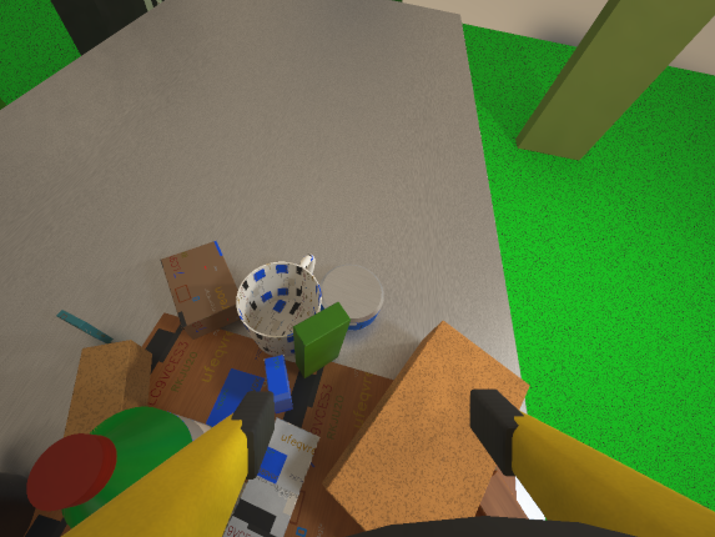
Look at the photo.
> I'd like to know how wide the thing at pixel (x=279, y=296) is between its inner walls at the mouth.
About 8cm
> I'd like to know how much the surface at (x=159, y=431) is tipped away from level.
About 60 degrees
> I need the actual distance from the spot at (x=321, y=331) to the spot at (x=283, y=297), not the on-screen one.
About 15cm
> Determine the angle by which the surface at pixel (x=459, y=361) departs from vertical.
About 90 degrees
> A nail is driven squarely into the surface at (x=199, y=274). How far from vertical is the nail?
About 0 degrees
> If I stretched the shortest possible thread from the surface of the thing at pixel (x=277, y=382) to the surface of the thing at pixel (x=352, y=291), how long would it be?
About 8cm
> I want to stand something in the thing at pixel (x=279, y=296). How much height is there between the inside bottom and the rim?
About 8cm
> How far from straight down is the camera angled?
About 33 degrees
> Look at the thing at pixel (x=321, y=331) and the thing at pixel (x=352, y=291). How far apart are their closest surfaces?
About 2cm
